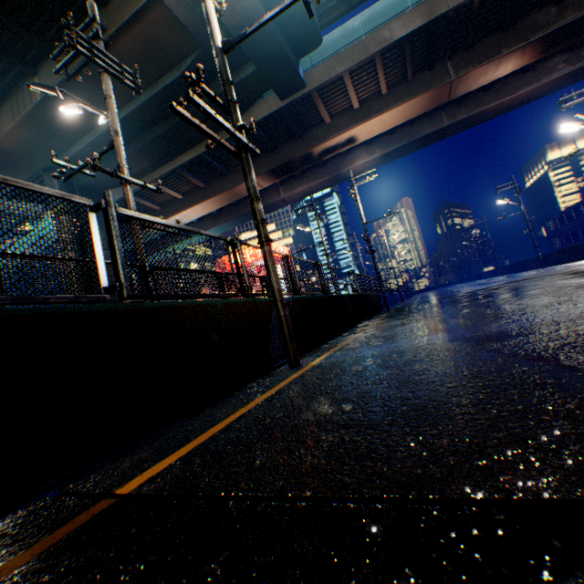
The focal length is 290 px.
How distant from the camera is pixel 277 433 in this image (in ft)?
6.84

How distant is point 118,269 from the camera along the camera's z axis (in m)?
3.18

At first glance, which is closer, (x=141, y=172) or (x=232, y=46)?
(x=232, y=46)

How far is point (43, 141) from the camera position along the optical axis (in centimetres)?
1625

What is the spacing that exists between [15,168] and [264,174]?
15.6m

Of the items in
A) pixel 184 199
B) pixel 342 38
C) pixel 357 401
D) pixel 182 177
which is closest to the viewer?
pixel 357 401

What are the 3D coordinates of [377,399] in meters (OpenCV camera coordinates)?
(0.67, 0.85, 2.30)

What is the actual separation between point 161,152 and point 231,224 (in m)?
13.7

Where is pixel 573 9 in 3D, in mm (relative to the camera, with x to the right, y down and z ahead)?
(14845, -14893, 15398)

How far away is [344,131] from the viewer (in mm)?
20328

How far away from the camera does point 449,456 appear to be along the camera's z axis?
1301 millimetres

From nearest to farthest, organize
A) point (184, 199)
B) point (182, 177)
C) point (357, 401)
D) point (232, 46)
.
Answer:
point (357, 401) → point (232, 46) → point (182, 177) → point (184, 199)

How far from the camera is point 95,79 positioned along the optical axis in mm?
13500

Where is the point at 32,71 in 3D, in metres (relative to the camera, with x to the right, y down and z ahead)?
(-12.16, -10.32, 13.67)

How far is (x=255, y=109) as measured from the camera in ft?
63.0

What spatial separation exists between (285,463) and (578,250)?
30.6 m

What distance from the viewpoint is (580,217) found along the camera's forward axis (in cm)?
3956

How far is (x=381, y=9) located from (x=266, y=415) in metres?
21.9

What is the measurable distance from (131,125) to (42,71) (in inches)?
156

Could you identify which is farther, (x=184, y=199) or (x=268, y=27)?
(x=184, y=199)

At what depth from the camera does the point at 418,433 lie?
1.58m

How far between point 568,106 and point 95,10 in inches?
892

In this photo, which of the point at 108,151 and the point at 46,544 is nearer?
the point at 46,544
